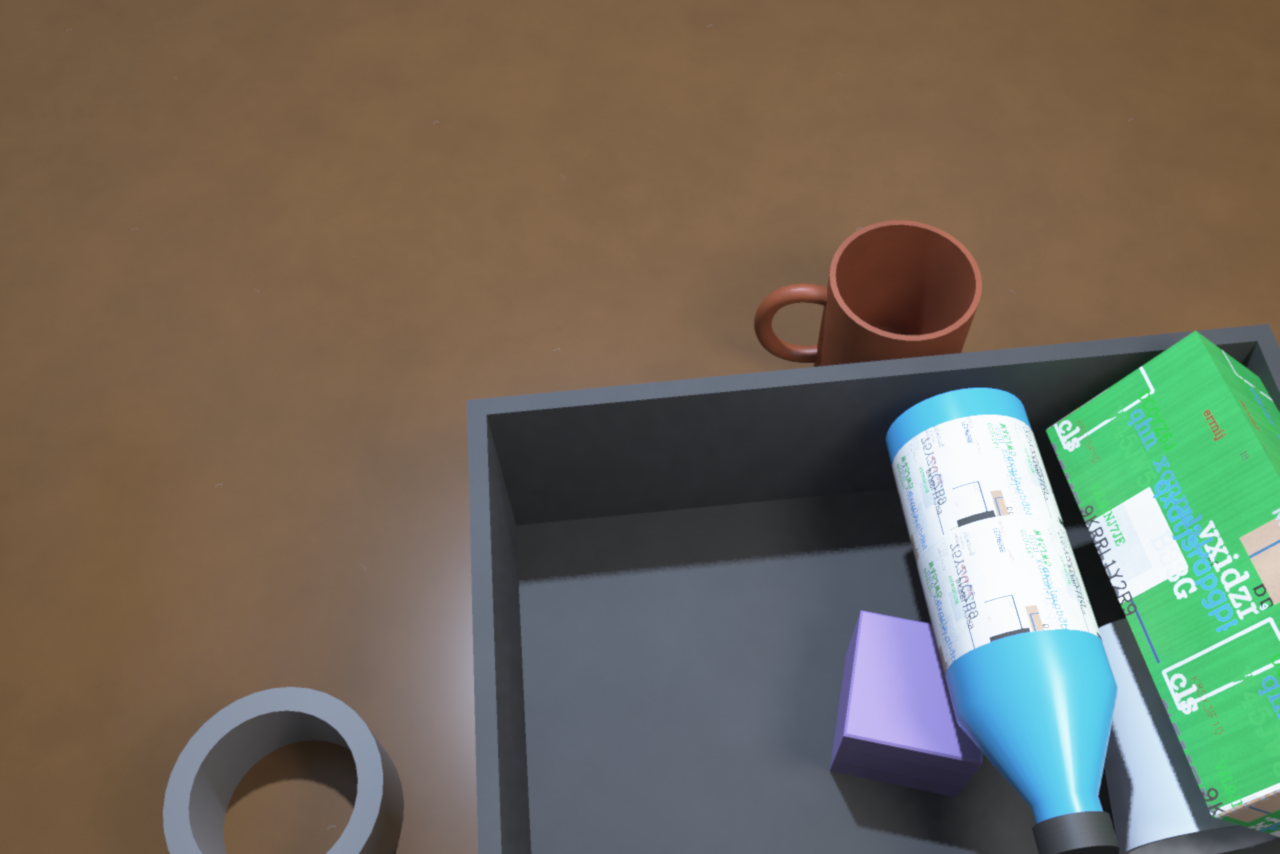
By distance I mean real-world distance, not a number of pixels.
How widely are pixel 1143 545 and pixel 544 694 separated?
292mm

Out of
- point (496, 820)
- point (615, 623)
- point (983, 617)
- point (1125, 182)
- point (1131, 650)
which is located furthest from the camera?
point (1125, 182)

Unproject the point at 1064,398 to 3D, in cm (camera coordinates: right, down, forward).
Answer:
(20.9, -1.4, 59.6)

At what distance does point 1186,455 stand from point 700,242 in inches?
13.22

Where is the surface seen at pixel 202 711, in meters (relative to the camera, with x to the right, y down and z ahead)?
(-0.222, 0.145, 0.614)

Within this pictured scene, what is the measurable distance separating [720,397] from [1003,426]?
0.421 feet

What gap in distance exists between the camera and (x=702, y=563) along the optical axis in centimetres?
64.4

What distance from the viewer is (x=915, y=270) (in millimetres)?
667

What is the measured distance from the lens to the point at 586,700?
0.608 metres

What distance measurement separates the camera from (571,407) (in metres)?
0.560

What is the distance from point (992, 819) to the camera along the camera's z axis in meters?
0.573

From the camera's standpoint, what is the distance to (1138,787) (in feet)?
1.724

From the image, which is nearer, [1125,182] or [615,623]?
[615,623]

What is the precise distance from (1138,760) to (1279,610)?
10.2 centimetres

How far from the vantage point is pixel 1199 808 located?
1.659ft

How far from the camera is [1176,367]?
0.537m

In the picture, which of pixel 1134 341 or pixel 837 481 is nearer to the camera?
pixel 1134 341

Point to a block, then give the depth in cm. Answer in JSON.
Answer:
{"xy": [900, 710], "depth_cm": 53.9}
